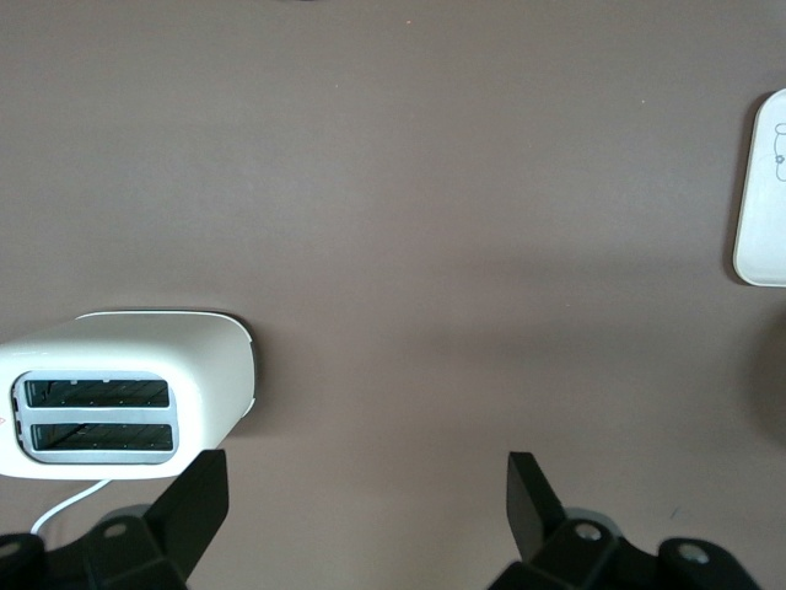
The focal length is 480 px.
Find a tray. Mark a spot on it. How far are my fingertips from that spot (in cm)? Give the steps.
Where the fingertips would meet: pixel (367, 480), depth: about 16.4 cm
Tray: pixel (764, 198), depth: about 54.6 cm
Ahead = object depth - fingertip depth = 54.6 - 16.4 = 38.2 cm
Right of the fingertips: about 43.6 cm
Down from the fingertips: about -18.0 cm
Straight-line distance = sqrt(ahead^2 + right^2 + down^2) = sqrt(38.2^2 + 43.6^2 + (-18.0)^2) = 60.7 cm
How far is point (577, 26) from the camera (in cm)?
52.2
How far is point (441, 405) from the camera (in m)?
0.59
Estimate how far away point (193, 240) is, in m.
0.56
